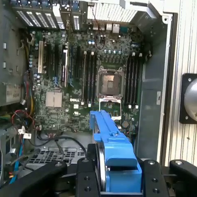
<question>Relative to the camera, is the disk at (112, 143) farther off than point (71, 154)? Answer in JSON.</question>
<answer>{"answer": false}</answer>
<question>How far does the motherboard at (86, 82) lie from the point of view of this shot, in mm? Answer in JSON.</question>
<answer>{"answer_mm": 468}</answer>
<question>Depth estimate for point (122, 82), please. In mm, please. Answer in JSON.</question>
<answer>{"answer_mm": 480}</answer>
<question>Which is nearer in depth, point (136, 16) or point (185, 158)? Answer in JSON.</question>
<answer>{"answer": "point (136, 16)"}</answer>
